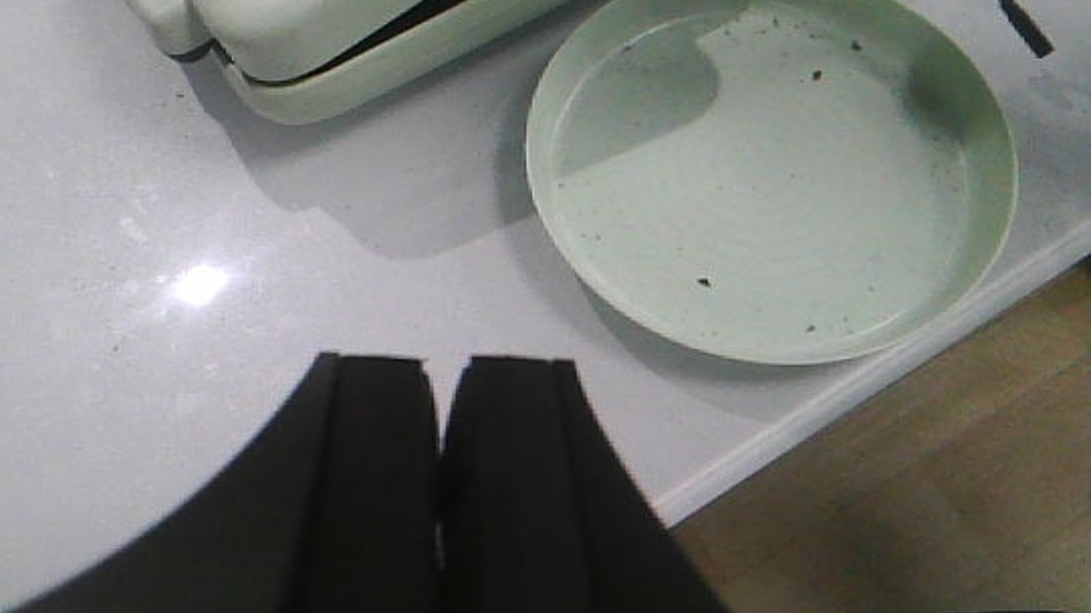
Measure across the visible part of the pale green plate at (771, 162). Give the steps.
Physical size ≈ 18.2 cm
Edges: (529, 116), (1011, 212)
Size in pixels = sqrt((1011 - 529)^2 + (212 - 116)^2) = 491 px
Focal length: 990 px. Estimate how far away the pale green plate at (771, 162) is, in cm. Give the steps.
Distance from the camera = focal length * physical size / size in pixels = 990 * 18.2 / 491 = 36.7 cm
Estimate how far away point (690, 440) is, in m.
0.355
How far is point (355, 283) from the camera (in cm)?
40.0
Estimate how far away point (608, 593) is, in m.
0.075
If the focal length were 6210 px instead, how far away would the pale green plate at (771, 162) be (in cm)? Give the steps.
Distance from the camera = focal length * physical size / size in pixels = 6210 * 18.2 / 491 = 230.2 cm
